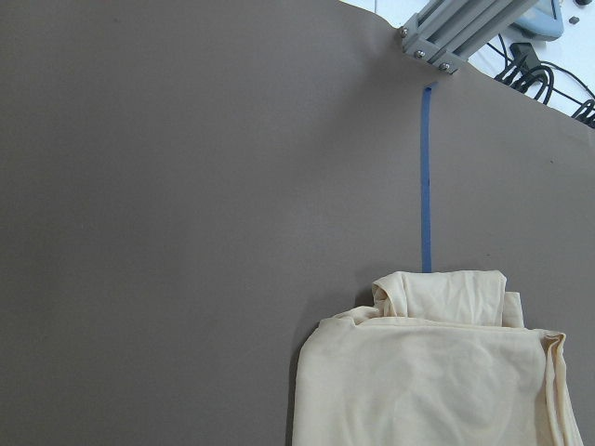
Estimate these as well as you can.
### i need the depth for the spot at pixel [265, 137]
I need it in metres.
I'd say 0.330 m.

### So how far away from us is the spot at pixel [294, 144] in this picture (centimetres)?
That's 33.9 cm.

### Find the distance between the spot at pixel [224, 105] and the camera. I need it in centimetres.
About 32.2 cm from the camera.

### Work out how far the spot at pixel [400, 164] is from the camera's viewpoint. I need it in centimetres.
38.3 cm.

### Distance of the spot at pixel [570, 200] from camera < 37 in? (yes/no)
yes

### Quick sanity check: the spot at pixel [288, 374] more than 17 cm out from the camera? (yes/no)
yes

